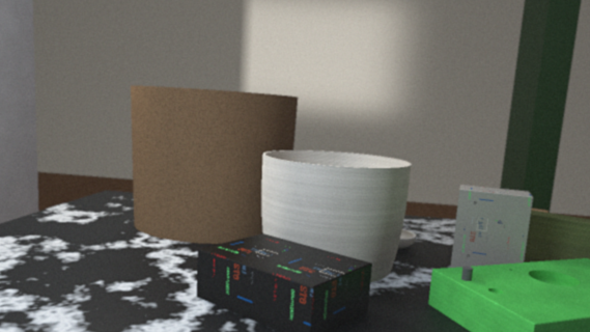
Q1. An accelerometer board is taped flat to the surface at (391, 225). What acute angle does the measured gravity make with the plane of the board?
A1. roughly 4 degrees

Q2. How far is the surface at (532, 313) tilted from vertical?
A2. roughly 90 degrees

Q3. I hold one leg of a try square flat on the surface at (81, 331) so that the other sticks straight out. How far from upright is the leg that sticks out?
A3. roughly 0 degrees

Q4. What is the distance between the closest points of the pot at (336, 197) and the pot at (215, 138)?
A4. roughly 30mm

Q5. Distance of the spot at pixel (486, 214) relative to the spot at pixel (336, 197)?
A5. roughly 151mm

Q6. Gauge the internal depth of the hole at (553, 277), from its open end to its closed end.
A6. roughly 9mm

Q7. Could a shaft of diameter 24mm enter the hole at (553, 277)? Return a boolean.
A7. true

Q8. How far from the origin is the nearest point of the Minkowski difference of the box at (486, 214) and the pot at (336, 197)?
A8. roughly 48mm

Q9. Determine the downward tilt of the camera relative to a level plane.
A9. roughly 7 degrees

